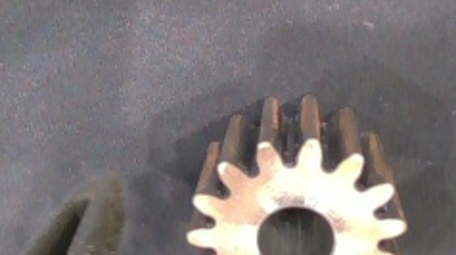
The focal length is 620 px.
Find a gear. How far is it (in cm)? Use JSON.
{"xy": [297, 221], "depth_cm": 12.5}
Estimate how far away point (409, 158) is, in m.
0.135
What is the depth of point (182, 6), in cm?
12.2
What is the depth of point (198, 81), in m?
0.130
